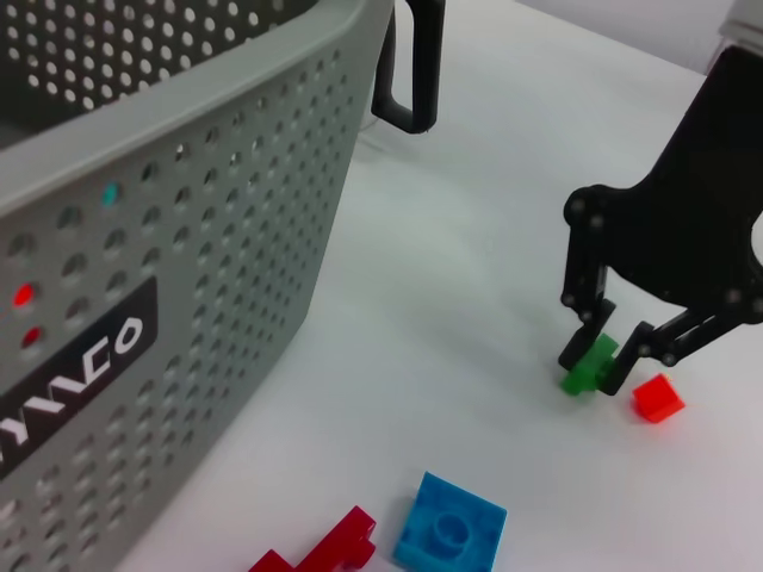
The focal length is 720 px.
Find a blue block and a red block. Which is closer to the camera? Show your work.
Blue block: at (451, 533), depth ~ 24.8 cm
Red block: at (656, 399), depth ~ 32.3 cm
Comparison: 24.8 < 32.3
Closer: blue block
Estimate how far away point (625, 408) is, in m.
0.329
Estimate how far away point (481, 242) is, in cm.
40.2
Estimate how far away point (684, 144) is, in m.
0.238
